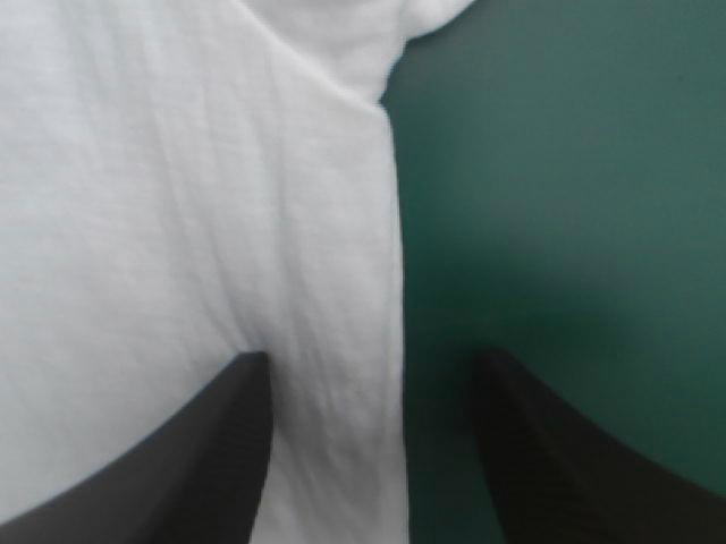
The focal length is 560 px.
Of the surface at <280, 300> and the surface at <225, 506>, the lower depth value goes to the surface at <225, 506>.
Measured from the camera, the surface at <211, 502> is 83 millimetres away.
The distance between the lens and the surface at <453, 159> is 115 millimetres.
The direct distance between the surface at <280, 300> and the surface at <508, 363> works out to 48 millimetres.
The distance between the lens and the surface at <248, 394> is 103 millimetres.
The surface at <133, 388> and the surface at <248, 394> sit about 37 millimetres from each other.
